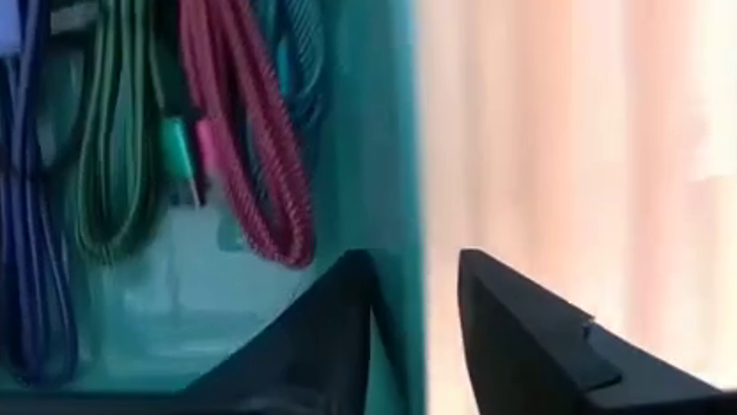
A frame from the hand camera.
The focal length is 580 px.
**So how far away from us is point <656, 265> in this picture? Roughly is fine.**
20 cm

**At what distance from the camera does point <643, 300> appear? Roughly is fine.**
20 cm

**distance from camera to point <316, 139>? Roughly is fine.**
17 cm

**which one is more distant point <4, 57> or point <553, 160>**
Point <553, 160>

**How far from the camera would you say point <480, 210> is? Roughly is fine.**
20 cm

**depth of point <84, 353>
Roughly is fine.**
18 cm

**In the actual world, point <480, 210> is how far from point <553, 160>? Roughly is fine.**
3 cm

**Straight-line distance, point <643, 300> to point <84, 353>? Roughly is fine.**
19 cm

